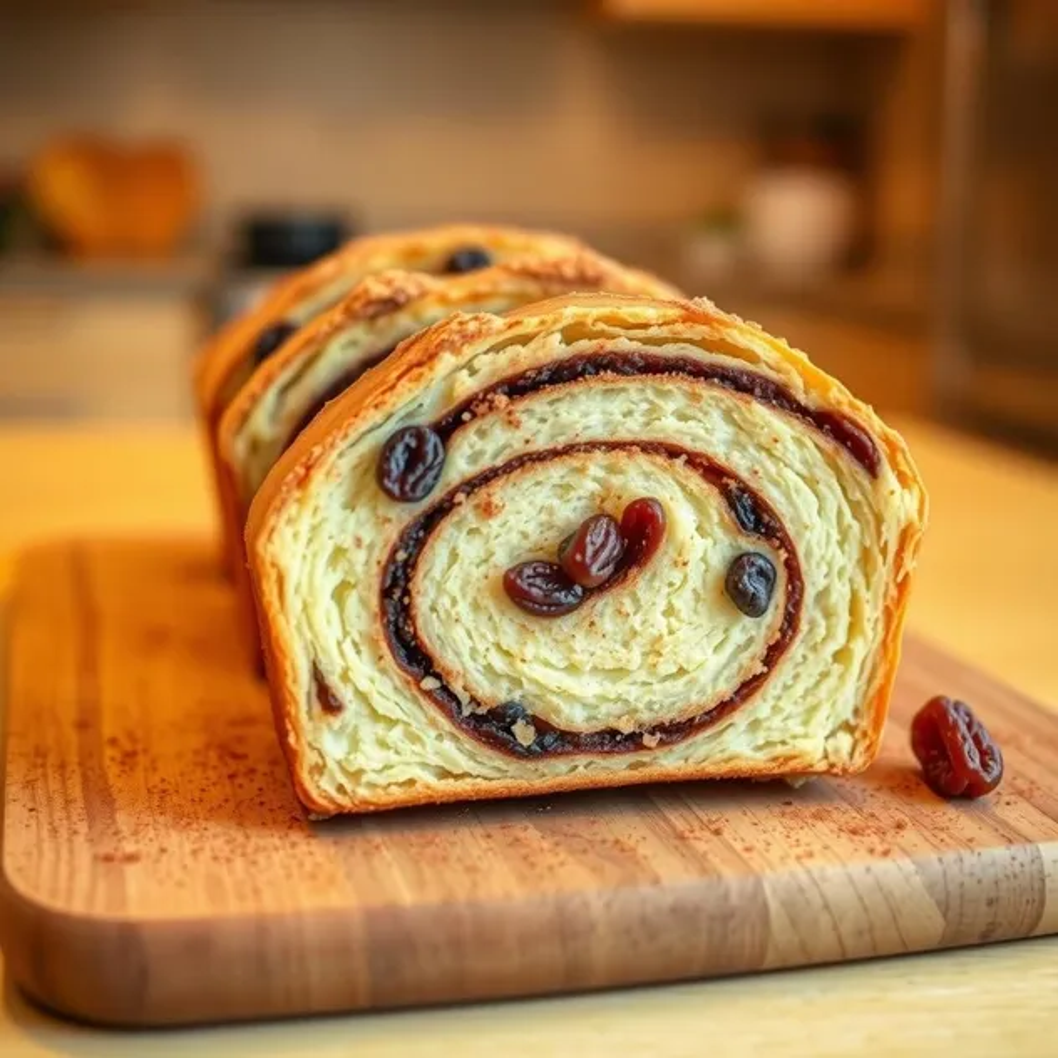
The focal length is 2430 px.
Prompt: Does the bread slice at 633,641 measure less than 0.2 m from side to side?
Response: yes

Prompt: The raisin at 955,749, length end to end (m)? Digits only.
Response: 0.02

Prompt: How far is the bread slice at 633,641 to the raisin at 955,749 (m)? Digits only.
Response: 0.06

Prompt: Determine whether the raisin at 955,749 is narrower than 0.025 m.
Response: yes

